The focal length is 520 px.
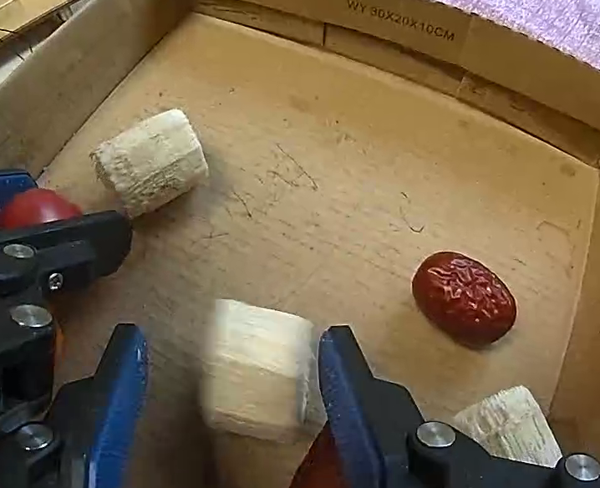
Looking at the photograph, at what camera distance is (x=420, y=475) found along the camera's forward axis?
0.075m

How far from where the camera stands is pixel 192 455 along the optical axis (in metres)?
0.128

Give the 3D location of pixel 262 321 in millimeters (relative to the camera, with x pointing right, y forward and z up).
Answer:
(-8, 117, -18)

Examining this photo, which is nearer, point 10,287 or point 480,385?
point 10,287

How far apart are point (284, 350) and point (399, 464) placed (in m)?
0.044

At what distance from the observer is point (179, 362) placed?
0.461ft

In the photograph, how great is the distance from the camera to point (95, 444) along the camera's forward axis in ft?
0.239

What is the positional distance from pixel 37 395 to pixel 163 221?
3.70 inches

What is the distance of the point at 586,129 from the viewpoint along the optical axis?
0.169m

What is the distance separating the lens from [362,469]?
0.267ft

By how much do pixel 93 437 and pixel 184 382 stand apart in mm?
64

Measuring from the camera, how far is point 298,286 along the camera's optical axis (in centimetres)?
15.3

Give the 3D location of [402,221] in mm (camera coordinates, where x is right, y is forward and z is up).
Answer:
(33, 165, 7)

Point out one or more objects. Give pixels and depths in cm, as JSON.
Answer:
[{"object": "pale cut corn-cob chunk", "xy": [257, 377], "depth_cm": 11.4}]

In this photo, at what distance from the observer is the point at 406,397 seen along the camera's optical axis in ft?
0.310

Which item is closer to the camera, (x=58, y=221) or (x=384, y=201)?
(x=58, y=221)

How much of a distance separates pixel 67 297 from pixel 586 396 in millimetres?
158

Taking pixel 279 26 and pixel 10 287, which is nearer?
pixel 10 287
